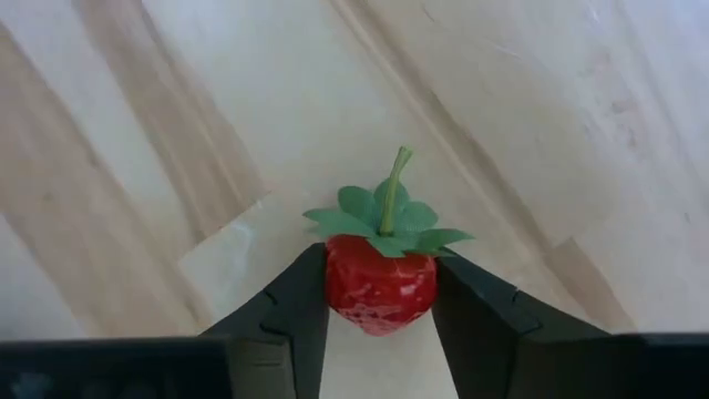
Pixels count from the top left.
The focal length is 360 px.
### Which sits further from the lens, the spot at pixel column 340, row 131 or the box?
not in this picture

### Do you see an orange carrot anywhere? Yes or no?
no

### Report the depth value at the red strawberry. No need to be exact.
about 3 inches

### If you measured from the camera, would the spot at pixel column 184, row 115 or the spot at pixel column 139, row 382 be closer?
the spot at pixel column 139, row 382

